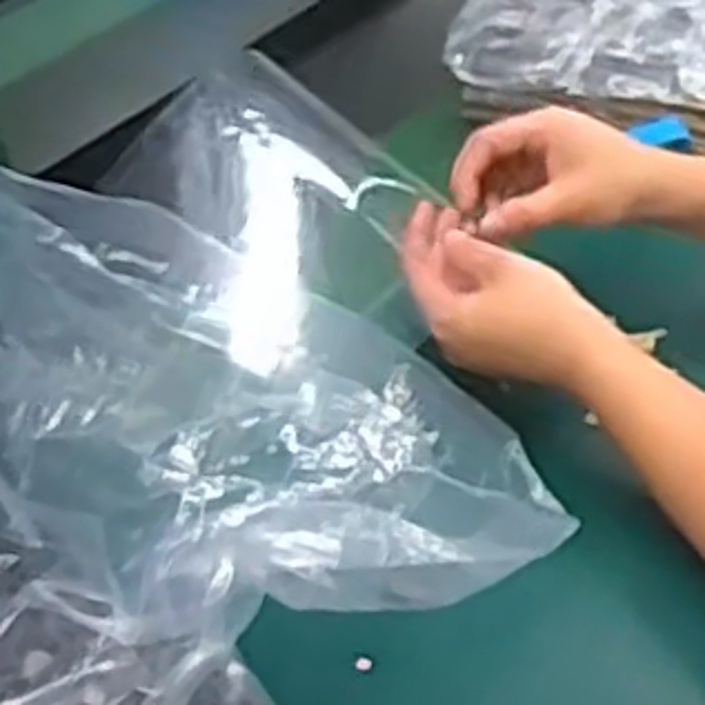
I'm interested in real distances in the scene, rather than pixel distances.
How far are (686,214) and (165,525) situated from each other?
1.546 feet

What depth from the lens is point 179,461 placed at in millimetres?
443

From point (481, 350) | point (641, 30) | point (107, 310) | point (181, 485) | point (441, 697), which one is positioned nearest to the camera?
point (181, 485)

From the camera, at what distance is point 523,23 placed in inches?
43.53

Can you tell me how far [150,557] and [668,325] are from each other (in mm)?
520

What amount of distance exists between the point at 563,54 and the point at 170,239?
619mm

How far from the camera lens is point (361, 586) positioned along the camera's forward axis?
0.514 meters

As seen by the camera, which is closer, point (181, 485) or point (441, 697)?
point (181, 485)

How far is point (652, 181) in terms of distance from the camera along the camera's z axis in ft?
2.615

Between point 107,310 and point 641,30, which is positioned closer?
point 107,310

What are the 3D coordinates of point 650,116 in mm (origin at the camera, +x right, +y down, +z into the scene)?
(220, -171, 1008)

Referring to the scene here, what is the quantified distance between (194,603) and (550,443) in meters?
0.337

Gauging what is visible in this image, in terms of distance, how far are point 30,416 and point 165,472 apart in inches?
2.62

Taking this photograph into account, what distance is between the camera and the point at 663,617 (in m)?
0.651

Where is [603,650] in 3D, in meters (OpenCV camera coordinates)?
(0.123, 0.145, 0.630)

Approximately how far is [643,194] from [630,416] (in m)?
0.176

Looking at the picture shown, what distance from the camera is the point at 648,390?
2.219ft

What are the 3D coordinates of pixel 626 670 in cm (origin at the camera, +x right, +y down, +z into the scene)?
(13.1, 15.1, 61.5)

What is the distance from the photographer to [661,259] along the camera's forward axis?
91.6 centimetres

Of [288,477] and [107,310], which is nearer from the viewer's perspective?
[288,477]

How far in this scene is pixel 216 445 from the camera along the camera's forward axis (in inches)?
17.97

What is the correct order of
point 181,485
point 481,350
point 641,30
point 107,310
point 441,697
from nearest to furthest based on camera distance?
point 181,485, point 107,310, point 441,697, point 481,350, point 641,30

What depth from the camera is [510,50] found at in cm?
107.6
